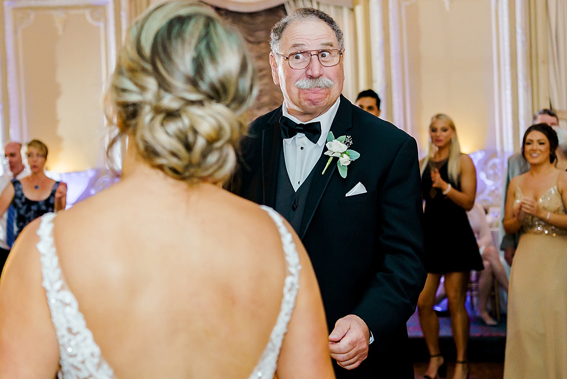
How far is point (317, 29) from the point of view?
6.83 ft

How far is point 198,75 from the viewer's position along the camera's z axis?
1200mm

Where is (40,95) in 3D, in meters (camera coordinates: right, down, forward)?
(-2.43, -0.94, 8.29)

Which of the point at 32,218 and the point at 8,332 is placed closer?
the point at 8,332

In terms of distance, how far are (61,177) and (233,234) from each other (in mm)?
7268

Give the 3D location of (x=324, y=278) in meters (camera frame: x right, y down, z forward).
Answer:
(0.10, 0.21, 2.04)

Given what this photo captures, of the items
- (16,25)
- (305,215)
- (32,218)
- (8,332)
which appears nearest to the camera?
(8,332)

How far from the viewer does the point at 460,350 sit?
5411 millimetres

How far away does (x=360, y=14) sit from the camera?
337 inches

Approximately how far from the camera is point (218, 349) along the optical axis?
4.06 ft

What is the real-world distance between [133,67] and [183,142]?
5.1 inches

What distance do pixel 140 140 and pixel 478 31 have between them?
24.8 feet

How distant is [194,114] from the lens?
1.19 metres

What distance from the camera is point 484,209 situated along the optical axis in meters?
7.99

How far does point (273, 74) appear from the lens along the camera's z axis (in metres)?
2.25

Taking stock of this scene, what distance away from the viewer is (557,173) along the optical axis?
4844 millimetres

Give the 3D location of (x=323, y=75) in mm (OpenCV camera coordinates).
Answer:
(97, -279, 2089)

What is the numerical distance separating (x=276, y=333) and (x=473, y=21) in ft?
24.5

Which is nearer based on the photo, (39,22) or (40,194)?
(40,194)

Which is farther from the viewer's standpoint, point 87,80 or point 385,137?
point 87,80

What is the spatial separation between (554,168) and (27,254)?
4.19 metres

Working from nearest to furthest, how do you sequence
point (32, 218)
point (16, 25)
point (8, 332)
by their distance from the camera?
1. point (8, 332)
2. point (32, 218)
3. point (16, 25)

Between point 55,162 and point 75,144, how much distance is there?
26 cm
